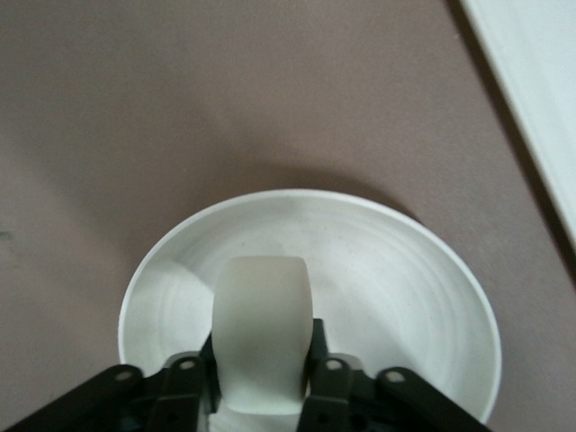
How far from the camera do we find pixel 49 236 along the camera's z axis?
0.202 meters

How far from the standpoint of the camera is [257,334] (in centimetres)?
12.2

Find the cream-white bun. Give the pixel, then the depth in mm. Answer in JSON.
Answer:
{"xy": [262, 328], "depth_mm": 122}

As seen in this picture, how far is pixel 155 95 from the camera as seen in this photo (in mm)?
172

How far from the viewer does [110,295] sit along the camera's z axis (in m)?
0.212

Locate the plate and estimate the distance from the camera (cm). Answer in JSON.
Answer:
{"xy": [397, 270], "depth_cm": 17.7}

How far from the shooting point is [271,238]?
18.2cm

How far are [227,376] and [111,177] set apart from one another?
0.126 meters

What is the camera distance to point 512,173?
6.60 inches

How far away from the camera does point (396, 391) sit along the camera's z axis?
0.102 m

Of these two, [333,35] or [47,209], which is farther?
[47,209]

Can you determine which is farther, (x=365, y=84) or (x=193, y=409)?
(x=365, y=84)

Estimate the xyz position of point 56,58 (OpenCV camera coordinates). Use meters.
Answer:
(-0.116, -0.079, 0.171)

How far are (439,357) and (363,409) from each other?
0.323 ft

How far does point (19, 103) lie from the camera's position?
0.589 ft

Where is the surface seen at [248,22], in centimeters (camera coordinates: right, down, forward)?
(-1.9, -9.0, 15.8)

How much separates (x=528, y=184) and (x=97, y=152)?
219mm

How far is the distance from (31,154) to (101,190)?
4.2 centimetres

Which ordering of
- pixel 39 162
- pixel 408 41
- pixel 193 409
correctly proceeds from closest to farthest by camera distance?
pixel 193 409, pixel 408 41, pixel 39 162
